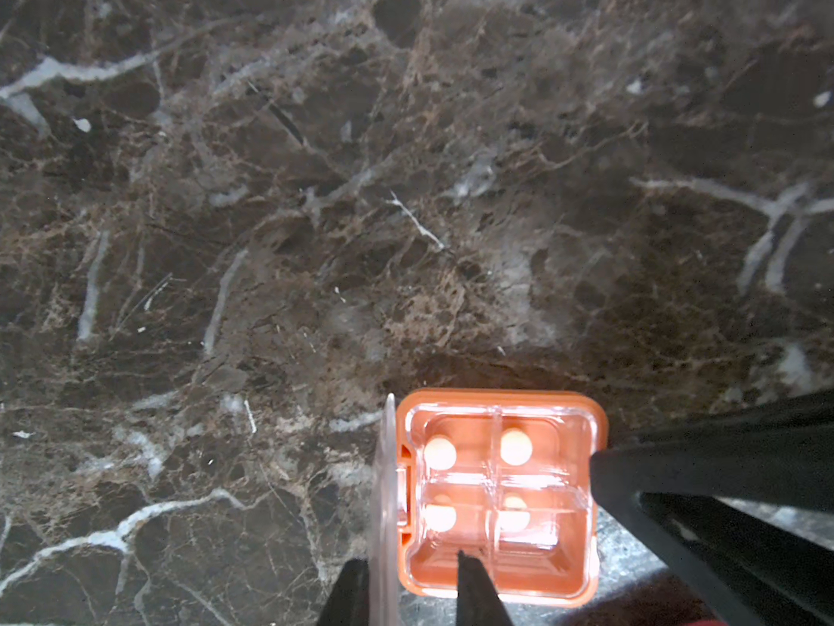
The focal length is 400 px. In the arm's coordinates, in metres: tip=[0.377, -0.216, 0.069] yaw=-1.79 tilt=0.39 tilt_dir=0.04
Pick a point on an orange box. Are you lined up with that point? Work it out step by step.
Orange box: pixel (494, 496)
Spot straight below the gripper: (424, 498)
Offset right in the picture ≈ 0.024 m
Offset up in the picture ≈ 0.001 m
Picture right, in the arm's axes = (cos(yaw), sin(yaw)) = (cos(-1.79), sin(-1.79)) = (-0.217, -0.976)
Picture up, in the arm's axes = (-sin(yaw), cos(yaw)) = (0.976, -0.217)
Move = offset right × picture right + offset up × picture up = 0.024 × (-0.217, -0.976) + 0.001 × (0.976, -0.217) = (-0.004, -0.024) m
New position = tip + move = (0.377, -0.216) + (-0.004, -0.024) = (0.373, -0.240) m
Distance to move = √((-0.004)² + (-0.024)²) = 0.024 m
Lined up (within 0.02 m)? 0.024 ≥ 0.02, so no
